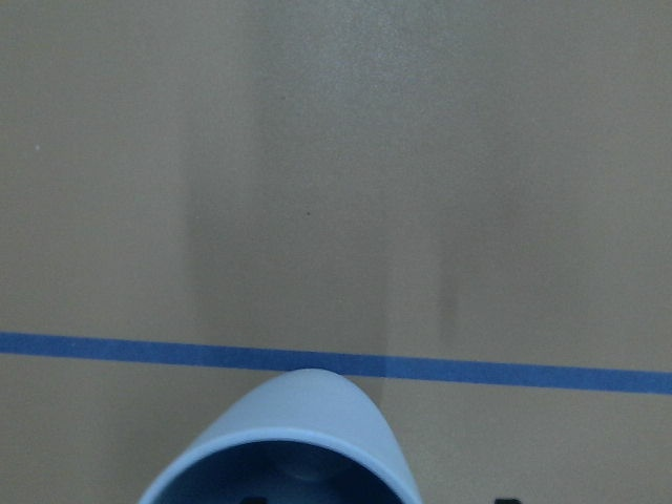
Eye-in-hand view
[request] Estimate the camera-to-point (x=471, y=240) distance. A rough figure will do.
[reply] The camera is 22 centimetres from point (x=471, y=240).
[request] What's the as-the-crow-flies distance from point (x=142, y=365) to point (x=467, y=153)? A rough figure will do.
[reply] That's roughly 18 centimetres.
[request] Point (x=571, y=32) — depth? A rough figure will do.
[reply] Somewhere near 22 centimetres.
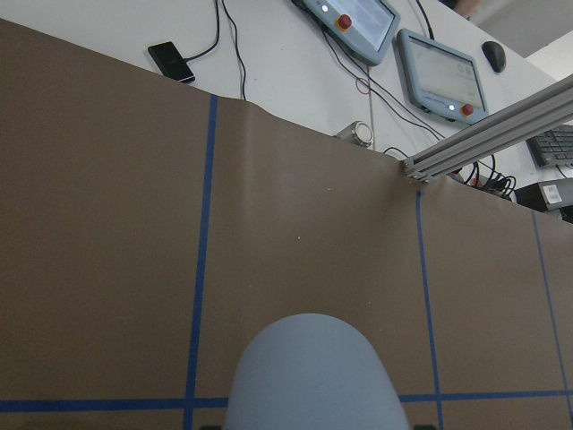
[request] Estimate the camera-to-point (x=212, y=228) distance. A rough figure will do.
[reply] The camera is 53 centimetres from point (x=212, y=228).
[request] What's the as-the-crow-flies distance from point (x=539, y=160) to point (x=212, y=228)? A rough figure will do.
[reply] That's roughly 115 centimetres.
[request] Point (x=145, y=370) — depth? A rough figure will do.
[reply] Somewhere near 44 centimetres.
